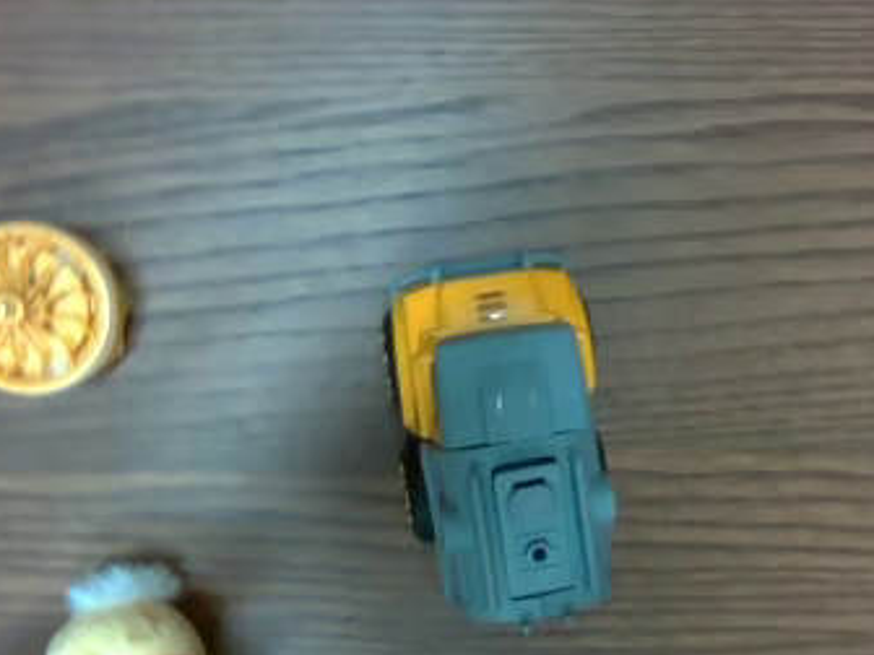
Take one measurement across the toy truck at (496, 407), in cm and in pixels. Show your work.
Actual size ≈ 10.5 cm
Endpoints: (477, 264), (527, 627)
Size in pixels = √((527 - 477)² + (627 - 264)²) = 366 px
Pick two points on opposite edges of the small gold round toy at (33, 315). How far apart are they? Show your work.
Actual size ≈ 5.0 cm
Endpoints: (33, 224), (33, 393)
Size in pixels = 393 - 224 = 169 px
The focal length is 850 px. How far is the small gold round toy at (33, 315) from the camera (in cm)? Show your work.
Distance = focal length · actual size / size in pixels = 850 · 5.0 / 169 = 25.1 cm
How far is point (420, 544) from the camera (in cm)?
29.5
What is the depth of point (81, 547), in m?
0.29
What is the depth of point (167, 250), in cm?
27.3
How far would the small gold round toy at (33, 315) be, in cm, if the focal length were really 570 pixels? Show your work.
Distance = focal length · actual size / size in pixels = 570 · 5.0 / 169 = 16.9 cm
